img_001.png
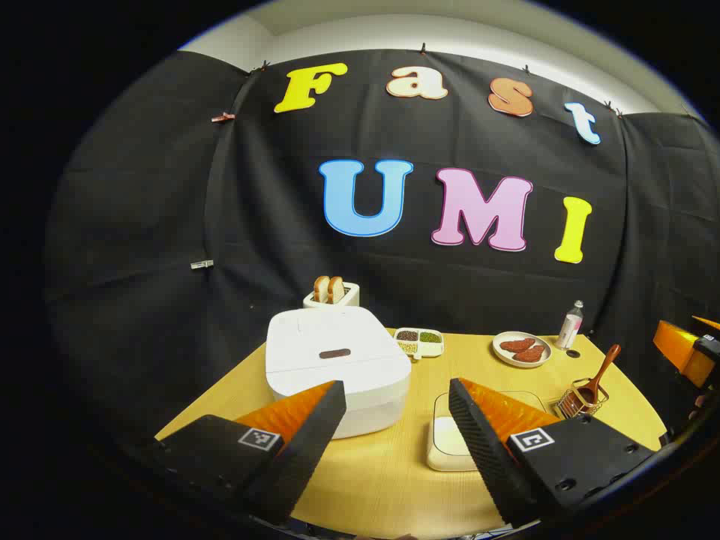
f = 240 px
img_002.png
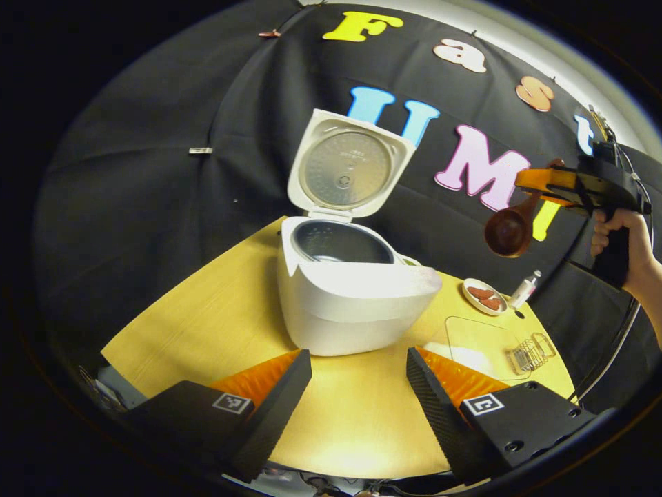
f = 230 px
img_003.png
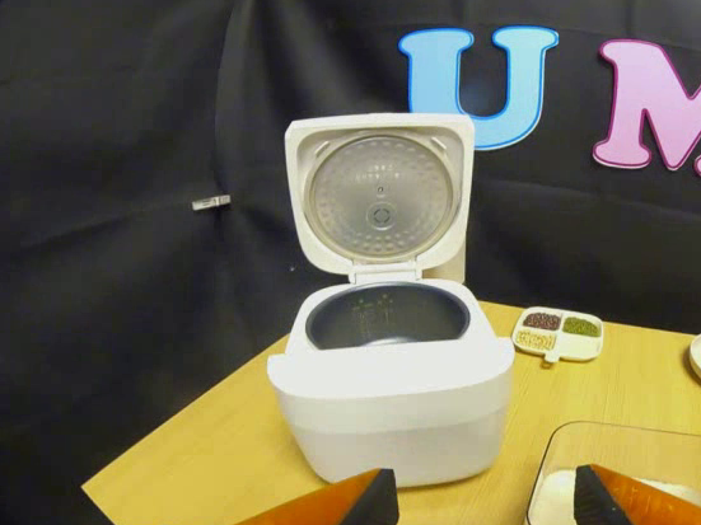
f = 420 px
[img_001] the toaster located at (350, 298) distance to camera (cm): 73.3
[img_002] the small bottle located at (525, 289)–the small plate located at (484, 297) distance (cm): 18.5
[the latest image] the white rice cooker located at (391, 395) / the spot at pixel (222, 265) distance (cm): 90.4
